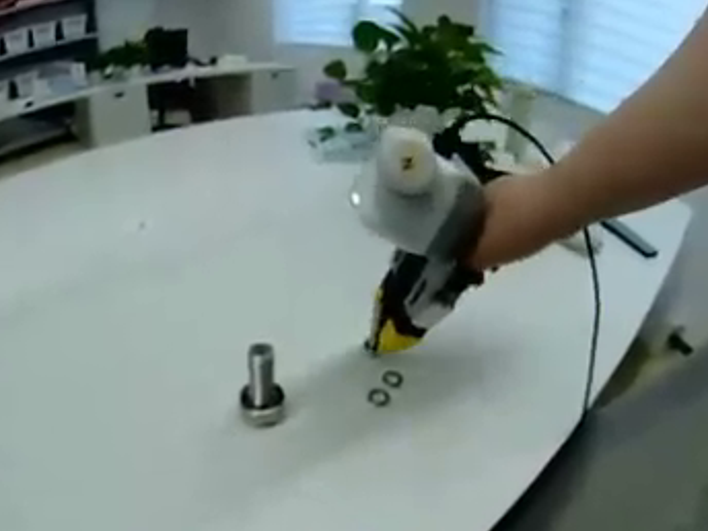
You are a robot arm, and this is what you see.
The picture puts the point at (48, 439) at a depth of 27.1 cm.
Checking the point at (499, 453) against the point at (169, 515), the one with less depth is the point at (169, 515).
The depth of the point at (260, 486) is 27.4 cm.
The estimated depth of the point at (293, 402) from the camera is 34.6 cm.
